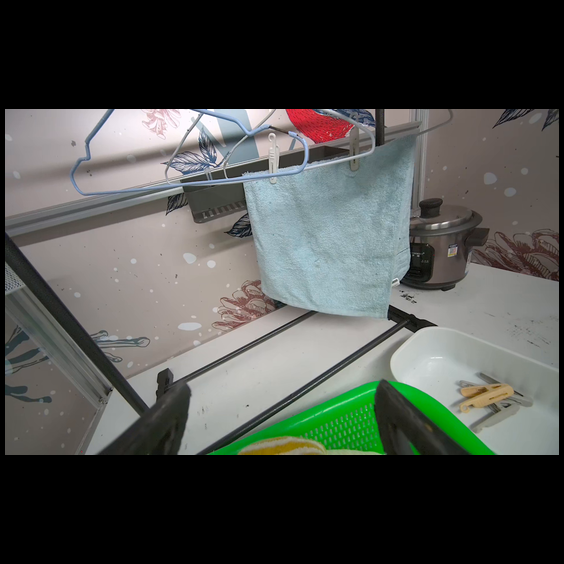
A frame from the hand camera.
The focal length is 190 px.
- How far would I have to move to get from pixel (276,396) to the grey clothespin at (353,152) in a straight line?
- ~44.7 centimetres
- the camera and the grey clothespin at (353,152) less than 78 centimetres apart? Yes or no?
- yes
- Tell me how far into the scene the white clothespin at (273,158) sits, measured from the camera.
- ~34.8 centimetres
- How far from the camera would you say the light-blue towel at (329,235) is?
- ~39.9 centimetres
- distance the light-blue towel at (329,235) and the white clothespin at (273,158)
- ~17.1 centimetres
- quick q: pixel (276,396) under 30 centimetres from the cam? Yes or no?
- no
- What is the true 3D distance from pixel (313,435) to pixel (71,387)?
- ~62.2 centimetres
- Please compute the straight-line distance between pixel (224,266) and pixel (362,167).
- ~44.3 centimetres
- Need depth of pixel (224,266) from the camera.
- ~60.7 centimetres
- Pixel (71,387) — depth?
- ~49.0 centimetres
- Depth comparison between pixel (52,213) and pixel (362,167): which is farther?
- pixel (52,213)
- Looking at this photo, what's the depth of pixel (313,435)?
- ~25.3 centimetres
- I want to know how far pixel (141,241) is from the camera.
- ~50.6 centimetres
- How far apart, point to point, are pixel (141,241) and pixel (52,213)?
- ~15.4 centimetres
